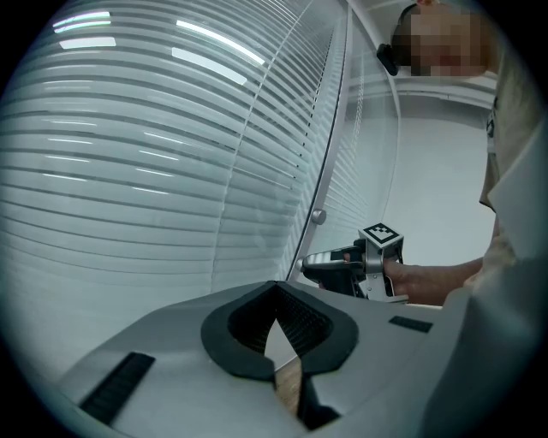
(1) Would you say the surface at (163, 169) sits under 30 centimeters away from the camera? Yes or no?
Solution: Yes
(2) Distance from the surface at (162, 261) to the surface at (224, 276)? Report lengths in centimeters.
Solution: 12 centimeters
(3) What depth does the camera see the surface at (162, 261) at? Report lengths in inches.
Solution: 6 inches
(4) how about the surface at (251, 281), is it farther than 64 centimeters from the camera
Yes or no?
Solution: No
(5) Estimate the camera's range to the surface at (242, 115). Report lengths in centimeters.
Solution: 18 centimeters
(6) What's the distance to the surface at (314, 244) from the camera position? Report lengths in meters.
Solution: 0.38 meters
